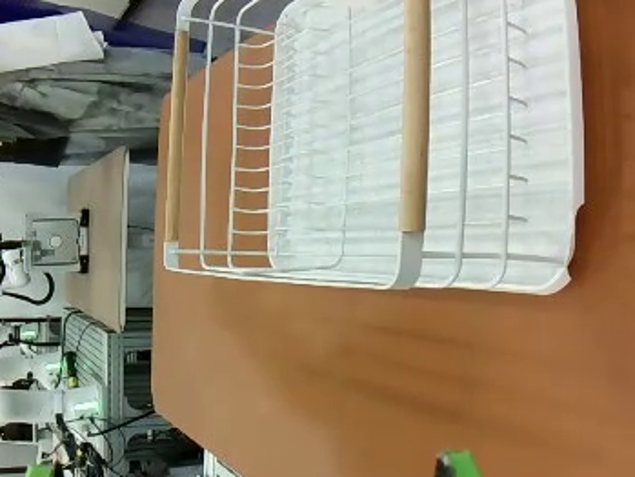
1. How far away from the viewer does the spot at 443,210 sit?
About 53.7 centimeters.
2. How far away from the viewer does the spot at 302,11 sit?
About 74.6 centimeters.
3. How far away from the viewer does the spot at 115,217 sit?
About 217.2 centimeters.
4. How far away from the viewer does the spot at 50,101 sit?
About 182.9 centimeters.
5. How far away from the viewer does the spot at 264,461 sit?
About 79.1 centimeters.
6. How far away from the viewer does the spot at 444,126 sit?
About 54.2 centimeters.
